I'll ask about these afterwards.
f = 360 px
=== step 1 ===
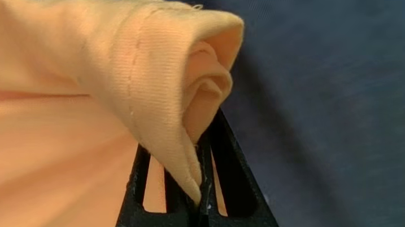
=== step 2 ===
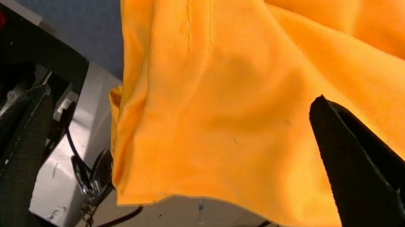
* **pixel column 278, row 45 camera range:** 13.8 centimeters
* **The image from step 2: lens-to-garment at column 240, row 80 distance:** 14.3 centimeters
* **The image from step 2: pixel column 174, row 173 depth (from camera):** 18.4 centimeters
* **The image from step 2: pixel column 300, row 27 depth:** 14.7 centimeters
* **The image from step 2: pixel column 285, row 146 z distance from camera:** 15.8 centimeters
